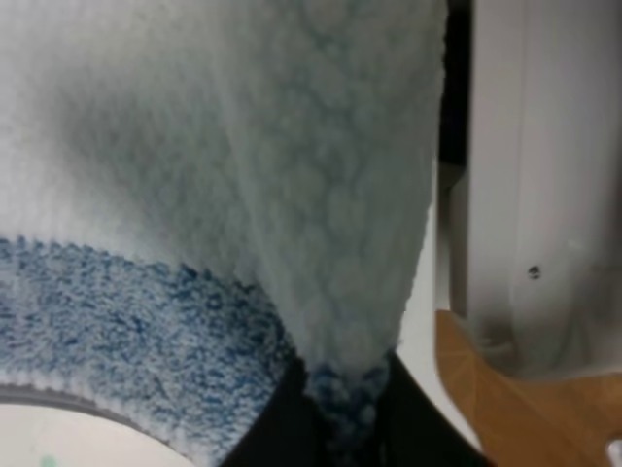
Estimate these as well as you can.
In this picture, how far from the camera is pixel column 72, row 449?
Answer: 0.238 meters
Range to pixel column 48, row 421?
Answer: 0.234 meters
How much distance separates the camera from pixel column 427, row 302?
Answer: 0.249 meters
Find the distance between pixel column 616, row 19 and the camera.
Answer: 0.354 meters
